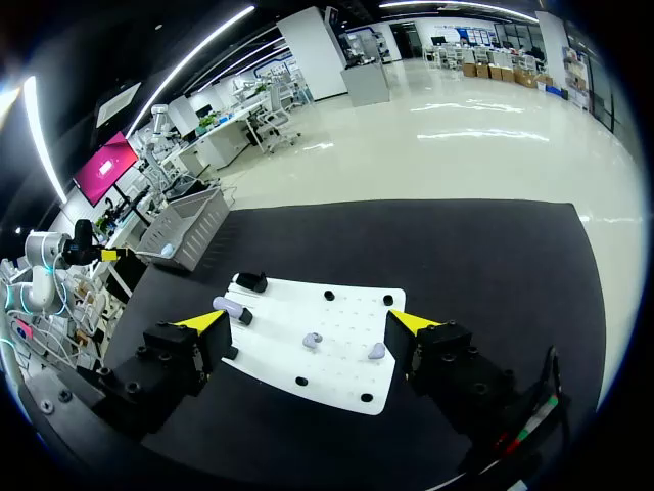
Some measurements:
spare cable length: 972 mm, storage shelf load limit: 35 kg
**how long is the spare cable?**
the spare cable is 972 mm long.

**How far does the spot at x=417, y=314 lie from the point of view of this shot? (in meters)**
~0.23 meters.

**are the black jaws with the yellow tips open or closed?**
they're open, with a wide gap between them.

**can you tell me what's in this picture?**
it's a fisheye view of a bright lab or office with a shiny floor, where two black jaws with yellow tips sit over a white board with small purple-grey pieces on a dark table, with a grey basket and a robot arm off to the left.

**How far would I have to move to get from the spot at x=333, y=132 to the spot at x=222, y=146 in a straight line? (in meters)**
~2.16 meters.

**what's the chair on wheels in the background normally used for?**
it's normally used for sitting on, usually at a desk.

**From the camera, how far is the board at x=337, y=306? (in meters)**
~0.28 meters.

